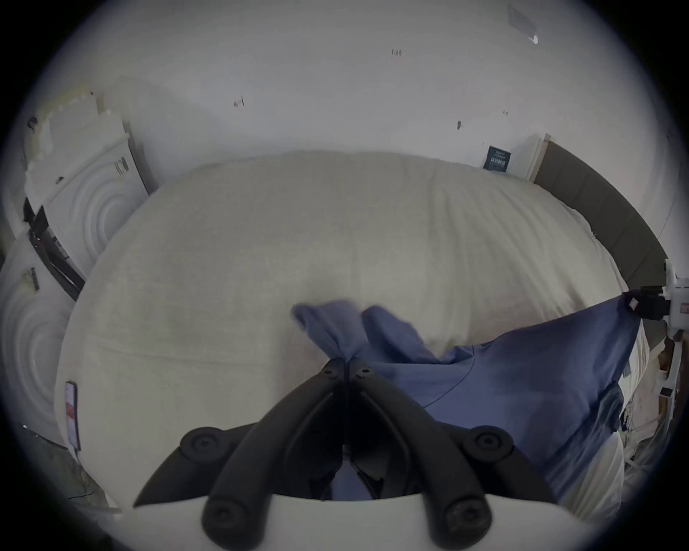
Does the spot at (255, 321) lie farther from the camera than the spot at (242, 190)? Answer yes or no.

No.

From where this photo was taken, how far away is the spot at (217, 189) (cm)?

The spot at (217, 189) sits about 51.5 centimeters away.

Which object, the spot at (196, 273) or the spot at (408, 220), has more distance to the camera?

The spot at (408, 220) is deeper.

